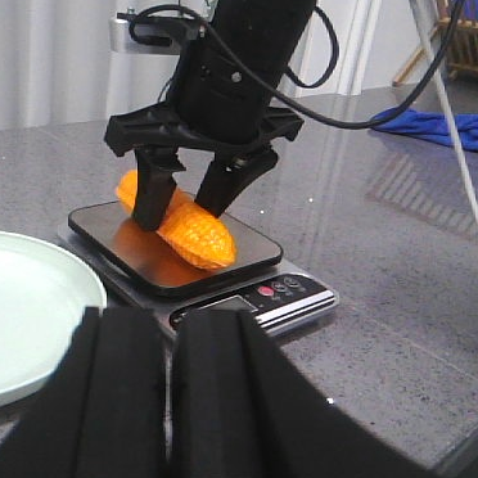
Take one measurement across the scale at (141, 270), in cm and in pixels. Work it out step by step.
True size ≈ 18.4 cm
Edges: (89, 264), (332, 289)
Apparent size = √((332 − 89)² + (289 − 264)²) = 244 px
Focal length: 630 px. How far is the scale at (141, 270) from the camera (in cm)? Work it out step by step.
Distance = focal length × true size / apparent size = 630 × 18.4 / 244 = 47.5 cm
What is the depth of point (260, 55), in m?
0.383
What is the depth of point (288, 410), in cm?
7.8
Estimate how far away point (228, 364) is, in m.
0.097
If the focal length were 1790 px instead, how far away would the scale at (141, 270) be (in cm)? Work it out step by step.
Distance = focal length × true size / apparent size = 1790 × 18.4 / 244 = 135.0 cm
